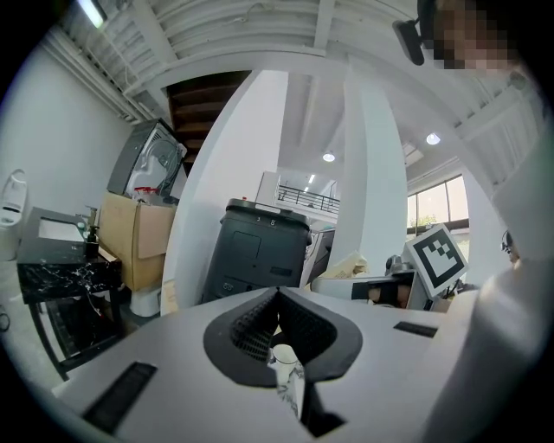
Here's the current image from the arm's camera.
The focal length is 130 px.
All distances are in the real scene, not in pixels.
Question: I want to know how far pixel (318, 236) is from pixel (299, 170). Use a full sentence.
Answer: The vector from pixel (318, 236) to pixel (299, 170) has a length of 4.911 m.

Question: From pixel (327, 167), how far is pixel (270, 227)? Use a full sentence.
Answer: Pixel (327, 167) and pixel (270, 227) are 5.574 m apart.

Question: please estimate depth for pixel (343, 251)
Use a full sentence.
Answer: Pixel (343, 251) has a depth from the camera of 0.480 m.

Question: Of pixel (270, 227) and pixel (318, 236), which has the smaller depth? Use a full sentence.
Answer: Between pixel (270, 227) and pixel (318, 236), the lens is nearest to pixel (270, 227).

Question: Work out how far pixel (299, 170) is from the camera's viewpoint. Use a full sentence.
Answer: The depth of pixel (299, 170) is 5.374 m.

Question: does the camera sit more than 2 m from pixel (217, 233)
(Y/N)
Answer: N

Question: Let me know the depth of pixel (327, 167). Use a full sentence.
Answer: Pixel (327, 167) lies at roughly 5.172 m from the camera.

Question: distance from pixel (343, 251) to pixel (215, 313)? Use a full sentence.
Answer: In the real scene, pixel (343, 251) and pixel (215, 313) are separated by 0.520 m, point to point.

